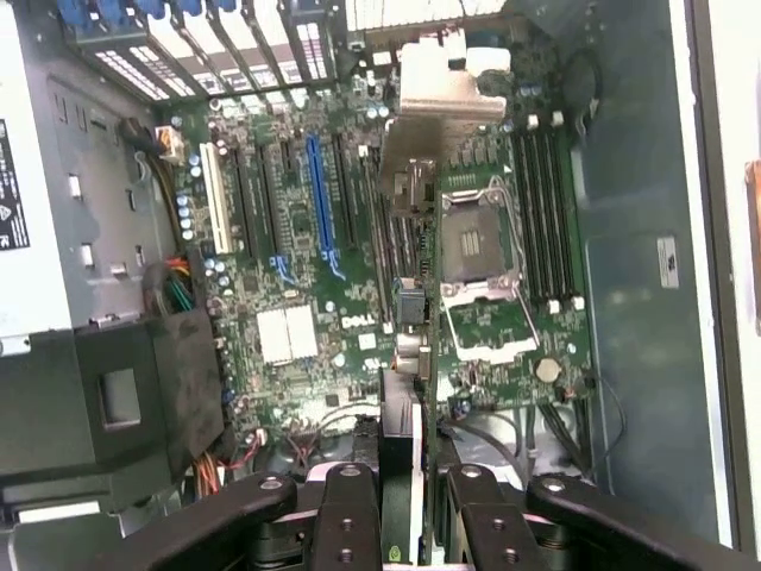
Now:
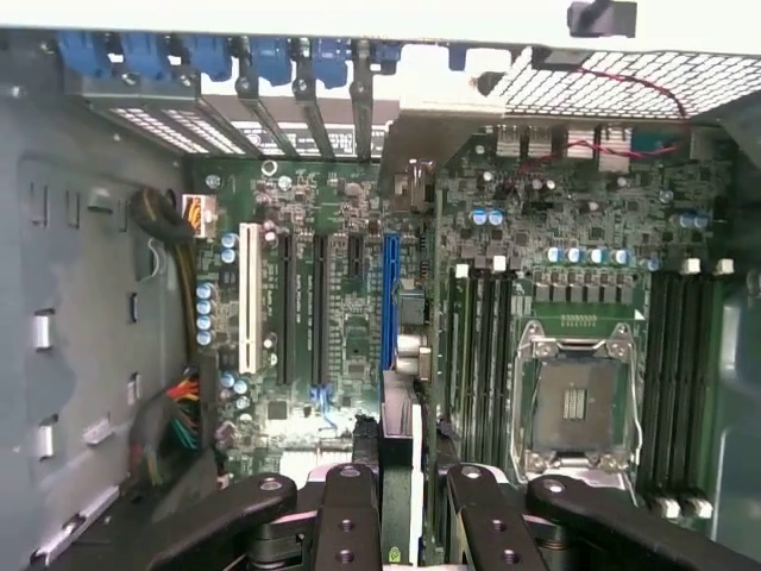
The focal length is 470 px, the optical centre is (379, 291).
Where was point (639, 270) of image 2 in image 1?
[500, 135]
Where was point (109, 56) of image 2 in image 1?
[90, 14]
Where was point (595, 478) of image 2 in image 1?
[494, 295]
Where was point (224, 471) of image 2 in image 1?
[218, 334]
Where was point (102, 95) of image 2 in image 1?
[89, 41]
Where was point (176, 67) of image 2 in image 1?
[132, 16]
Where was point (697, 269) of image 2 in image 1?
[536, 122]
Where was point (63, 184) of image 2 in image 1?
[74, 101]
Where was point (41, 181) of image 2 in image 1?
[60, 95]
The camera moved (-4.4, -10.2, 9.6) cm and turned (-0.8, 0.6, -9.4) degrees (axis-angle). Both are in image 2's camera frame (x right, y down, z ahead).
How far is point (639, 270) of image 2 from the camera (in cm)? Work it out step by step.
In image 1: (500, 135)
Lens distortion: small
Corrected for the turn = (500, 135) rotated by (0.8, -0.6, 9.4) degrees = (520, 150)
Shift in y = 150 - 270 = -120 px
Pixels from centre = 150 - 291 = -141 px
Depth = (focal length * move down - pixels from centre * move ahead) / shift = (470 * (-10.2) - (-141) * 9.6) / (-120) = (-4794 - (-1353.6)) / (-120) = -3440.4 / (-120) = 28.7 cm
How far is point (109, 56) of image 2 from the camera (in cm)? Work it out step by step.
In image 1: (90, 14)
Lens distortion: small
Corrected for the turn = (90, 14) rotated by (0.8, -0.6, 9.4) degrees = (131, -41)
Shift in y = -41 - 56 = -97 px
Pixels from centre = -41 - 291 = -332 px
Depth = (focal length * move down - pixels from centre * move ahead) / shift = (470 * (-10.2) - (-332) * 9.6) / (-97) = (-4794 - (-3187.2)) / (-97) = -1606.8 / (-97) = 16.6 cm
